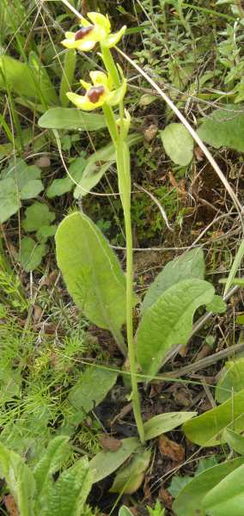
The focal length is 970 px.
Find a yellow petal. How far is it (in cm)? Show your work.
Position in the image: (84, 101)
Endpoints: (67, 96), (101, 105)
Apparent size = √((101 − 67)² + (105 − 96)²) = 35 px
Actual size ≈ 1.1 cm
Distance from the camera = focal length × actual size / apparent size = 970 × 1.1 / 35 = 30.5 cm
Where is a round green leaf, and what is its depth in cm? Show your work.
Position in the image: (178, 144)
Endpoints: (169, 124), (186, 164)
Apparent size = √((186 − 169)² + (164 − 124)²) = 43 px
Actual size ≈ 2.0 cm
Distance from the camera = focal length × actual size / apparent size = 970 × 2.0 / 43 = 45.1 cm
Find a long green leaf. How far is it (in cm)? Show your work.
Position in the image: (91, 273)
Endpoints: (69, 216), (124, 350)
Apparent size = √((124 − 69)² + (350 − 216)²) = 145 px
Actual size ≈ 6.1 cm
Distance from the camera = focal length × actual size / apparent size = 970 × 6.1 / 145 = 40.8 cm
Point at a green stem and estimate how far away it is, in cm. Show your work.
Position in the image: (128, 228)
Endpoints: (107, 49), (142, 441)
Apparent size = √((142 − 107)² + (441 − 49)²) = 394 px
Actual size ≈ 13.7 cm
Distance from the camera = focal length × actual size / apparent size = 970 × 13.7 / 394 = 33.7 cm
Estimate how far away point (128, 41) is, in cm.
48.7
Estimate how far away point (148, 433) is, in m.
0.395
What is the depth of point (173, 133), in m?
0.448
